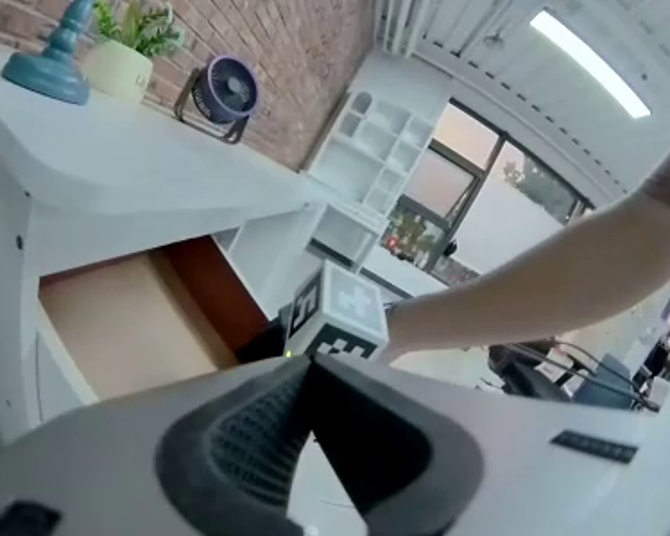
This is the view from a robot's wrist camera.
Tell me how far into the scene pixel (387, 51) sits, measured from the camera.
Roughly 247.5 centimeters from the viewpoint.
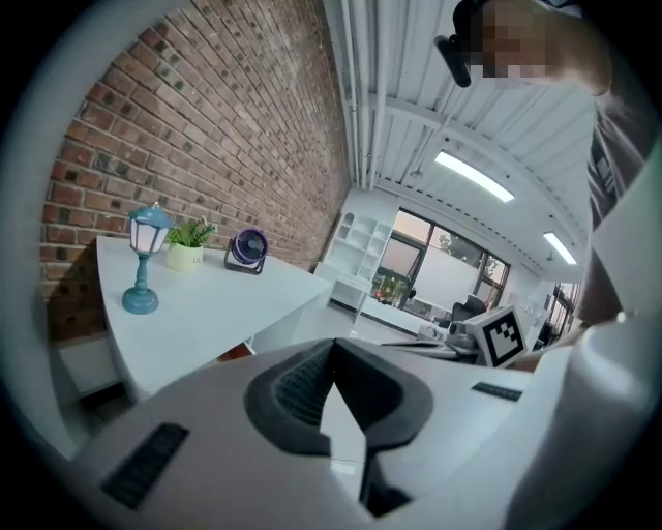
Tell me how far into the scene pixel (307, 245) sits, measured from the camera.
Roughly 218.3 centimeters from the viewpoint.
